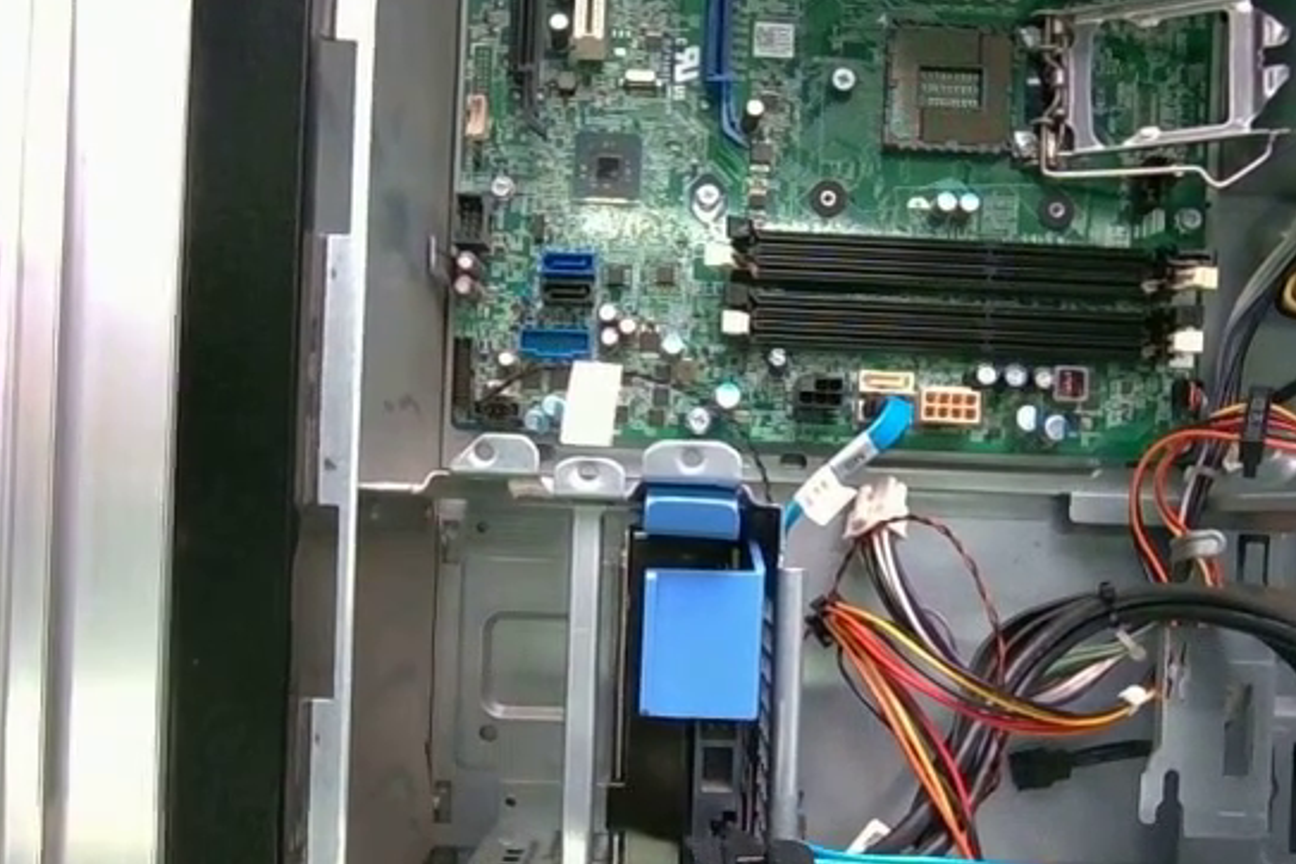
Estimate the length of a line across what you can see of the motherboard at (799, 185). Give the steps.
True size ≈ 24.1 cm
Endpoints: (459, 173), (1206, 200)
Size in the image = √((1206 - 459)² + (200 - 173)²) = 747 px
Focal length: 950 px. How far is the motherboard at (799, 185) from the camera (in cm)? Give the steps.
Depth = focal length · true size / size in the image = 950 · 24.1 / 747 = 30.6 cm
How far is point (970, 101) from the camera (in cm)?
30.3
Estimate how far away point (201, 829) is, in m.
0.148
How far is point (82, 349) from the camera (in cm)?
31.9
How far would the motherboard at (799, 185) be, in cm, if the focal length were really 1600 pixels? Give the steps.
Depth = focal length · true size / size in the image = 1600 · 24.1 / 747 = 51.6 cm
